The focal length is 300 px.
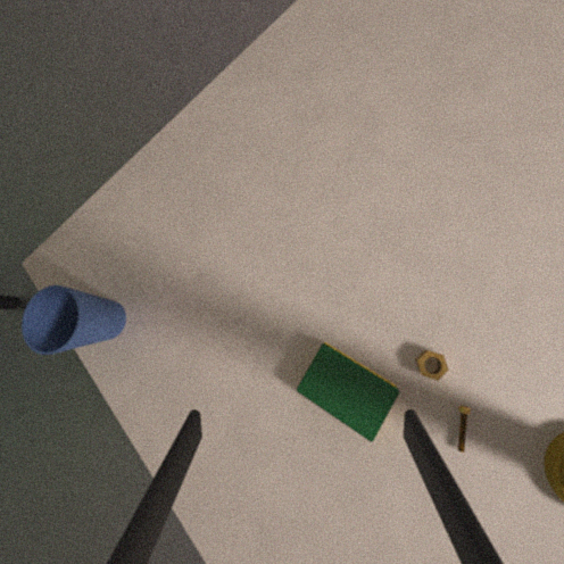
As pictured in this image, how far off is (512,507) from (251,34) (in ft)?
6.807

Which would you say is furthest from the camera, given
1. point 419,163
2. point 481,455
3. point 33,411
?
point 33,411

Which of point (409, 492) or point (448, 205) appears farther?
point (448, 205)

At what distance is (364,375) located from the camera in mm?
373

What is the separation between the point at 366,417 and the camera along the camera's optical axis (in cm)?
36.6

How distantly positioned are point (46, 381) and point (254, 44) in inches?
69.92

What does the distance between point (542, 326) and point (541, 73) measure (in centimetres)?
35.9

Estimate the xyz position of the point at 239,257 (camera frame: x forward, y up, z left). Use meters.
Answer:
(0.461, 0.039, 0.064)

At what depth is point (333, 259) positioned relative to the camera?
427 millimetres

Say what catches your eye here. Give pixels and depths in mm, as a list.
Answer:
- sponge [348, 391]: 375 mm
- cup [61, 316]: 458 mm
- bolt [463, 428]: 355 mm
- nut [440, 368]: 365 mm

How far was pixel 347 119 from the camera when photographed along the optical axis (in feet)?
1.482

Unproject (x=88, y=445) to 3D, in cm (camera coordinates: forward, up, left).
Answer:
(145.4, -74.7, 89.0)

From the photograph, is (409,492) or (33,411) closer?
(409,492)

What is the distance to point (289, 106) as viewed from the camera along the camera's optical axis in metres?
0.478

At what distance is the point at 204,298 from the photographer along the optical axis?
0.465m

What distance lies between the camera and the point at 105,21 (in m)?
1.831

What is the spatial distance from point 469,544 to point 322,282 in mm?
358

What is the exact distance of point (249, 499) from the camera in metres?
0.411
